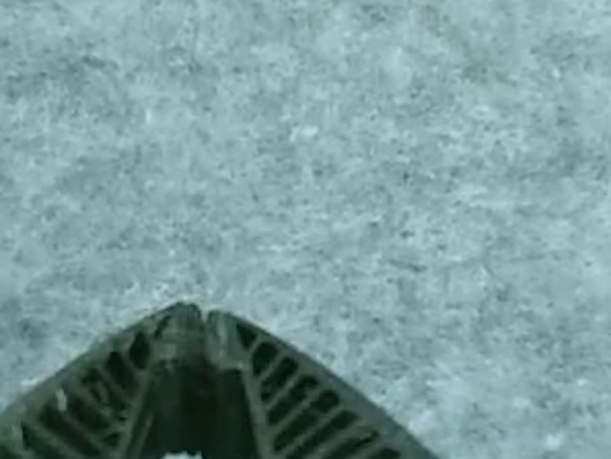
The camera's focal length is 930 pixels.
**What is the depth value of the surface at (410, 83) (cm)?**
18

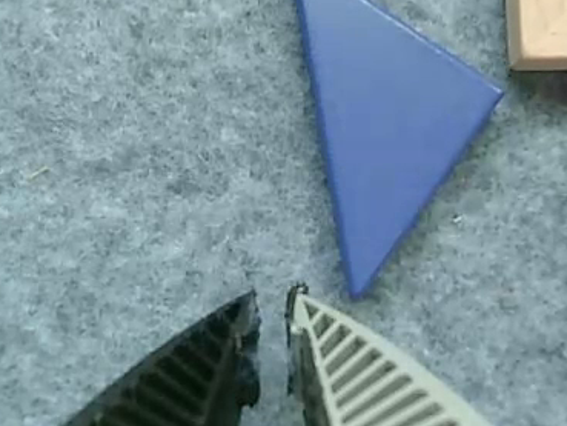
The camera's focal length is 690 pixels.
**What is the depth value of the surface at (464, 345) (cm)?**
13

